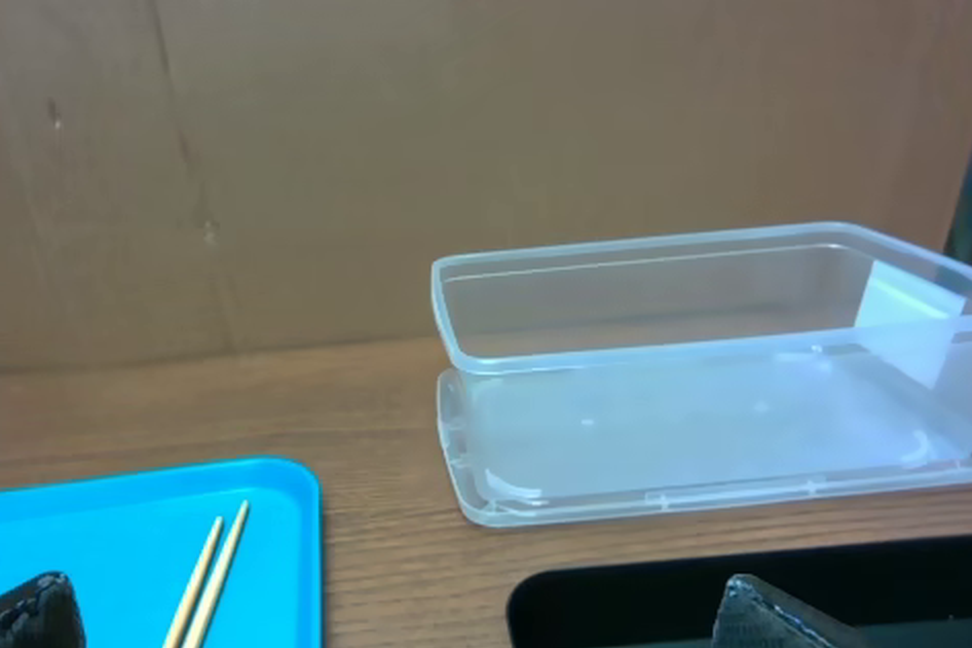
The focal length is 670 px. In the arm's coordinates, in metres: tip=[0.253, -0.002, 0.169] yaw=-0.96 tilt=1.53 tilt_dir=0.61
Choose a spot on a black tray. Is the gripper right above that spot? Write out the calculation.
Black tray: at (950, 597)
Spot straight below the gripper: below the image
Gap right in the image ~ 0.233 m
Gap up in the image ~ 0.150 m
Image right, in the arm's axes = (cos(yaw), sin(yaw)) = (cos(-0.96), sin(-0.96)) = (0.574, -0.819)
Image up, in the arm's axes = (-sin(yaw), cos(yaw)) = (0.819, 0.574)
Move = gap right * image right + gap up * image up = 0.233 * (0.574, -0.819) + 0.150 * (0.819, 0.574) = (0.257, -0.105) m
Target = tip + move = (0.253, -0.002) + (0.257, -0.105) = (0.510, -0.107) m
Distance to move = sqrt(0.257**2 + (-0.105)**2) = 0.278 m
Lined up (within 0.02 m)? 0.278 >= 0.02, so no
